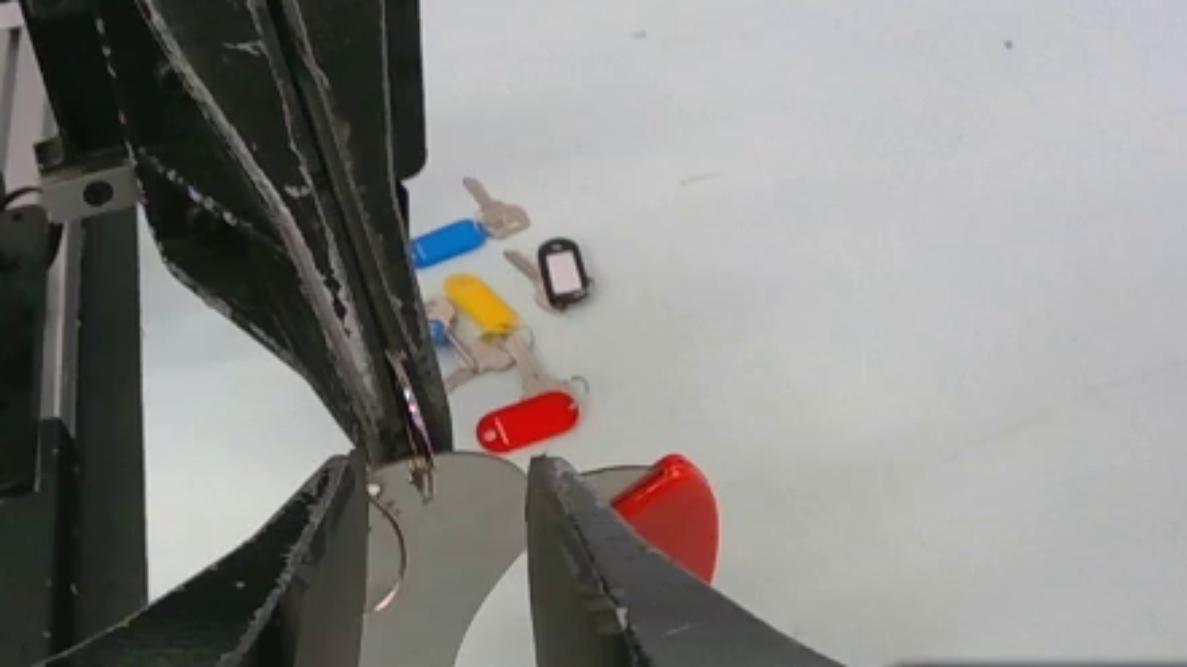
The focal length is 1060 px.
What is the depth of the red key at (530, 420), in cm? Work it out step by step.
Physical size ≈ 4.7 cm
Edge pixels: (480, 440), (576, 403)
Apparent size = √((576 - 480)² + (440 - 403)²) = 103 px
Distance from the camera = focal length × physical size / apparent size = 1060 × 4.7 / 103 = 48.4 cm
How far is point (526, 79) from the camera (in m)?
0.656
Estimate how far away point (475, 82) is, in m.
0.660
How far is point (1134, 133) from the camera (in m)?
0.573
